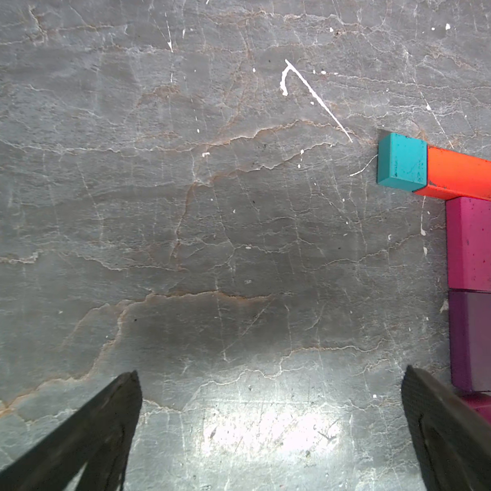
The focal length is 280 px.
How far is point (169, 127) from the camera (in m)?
0.17
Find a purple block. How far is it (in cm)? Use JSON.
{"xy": [476, 343], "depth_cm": 18.1}
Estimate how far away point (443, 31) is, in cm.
23.1
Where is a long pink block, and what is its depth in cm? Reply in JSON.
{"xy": [470, 213], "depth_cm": 19.3}
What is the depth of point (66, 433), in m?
0.07
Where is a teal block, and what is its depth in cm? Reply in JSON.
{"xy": [402, 157], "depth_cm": 18.5}
